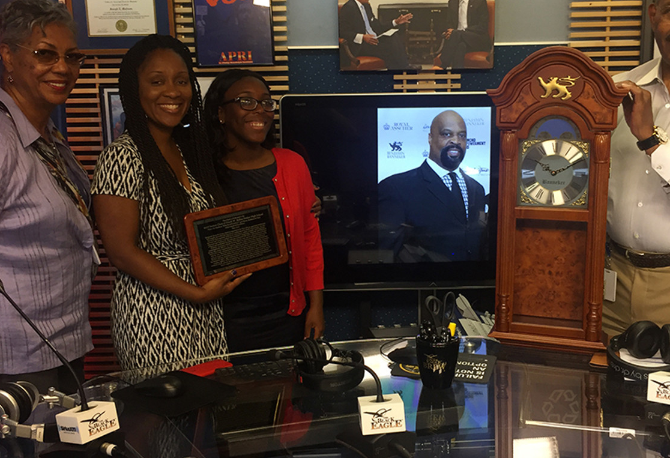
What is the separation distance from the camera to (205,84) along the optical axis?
3645 millimetres

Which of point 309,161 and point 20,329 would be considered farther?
point 309,161

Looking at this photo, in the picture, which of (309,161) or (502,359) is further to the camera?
(309,161)

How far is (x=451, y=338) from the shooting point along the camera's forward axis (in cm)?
180

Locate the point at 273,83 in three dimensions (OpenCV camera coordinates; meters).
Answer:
(-0.37, -0.88, 3.75)

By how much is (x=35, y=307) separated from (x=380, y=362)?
1.18 m

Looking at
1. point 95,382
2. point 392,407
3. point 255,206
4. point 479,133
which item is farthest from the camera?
point 479,133

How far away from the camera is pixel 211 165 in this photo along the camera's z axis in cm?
261

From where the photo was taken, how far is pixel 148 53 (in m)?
2.47

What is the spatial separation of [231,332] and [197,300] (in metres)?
0.38

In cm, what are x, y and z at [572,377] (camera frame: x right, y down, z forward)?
(72, 45, 189)

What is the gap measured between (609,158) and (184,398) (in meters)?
1.53

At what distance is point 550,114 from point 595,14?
6.21ft

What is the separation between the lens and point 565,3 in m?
3.64

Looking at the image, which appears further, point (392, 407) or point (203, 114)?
point (203, 114)

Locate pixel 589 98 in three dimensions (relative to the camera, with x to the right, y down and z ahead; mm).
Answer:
(843, -434, 2036)

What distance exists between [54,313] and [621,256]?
7.23ft

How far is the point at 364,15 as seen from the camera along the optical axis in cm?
361

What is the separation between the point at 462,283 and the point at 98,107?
95.6 inches

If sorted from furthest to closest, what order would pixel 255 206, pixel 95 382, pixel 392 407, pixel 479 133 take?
pixel 479 133 > pixel 255 206 > pixel 95 382 > pixel 392 407

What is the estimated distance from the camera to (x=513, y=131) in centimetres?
214

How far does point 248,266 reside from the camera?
2477 mm

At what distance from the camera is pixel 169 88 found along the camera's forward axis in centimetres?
244
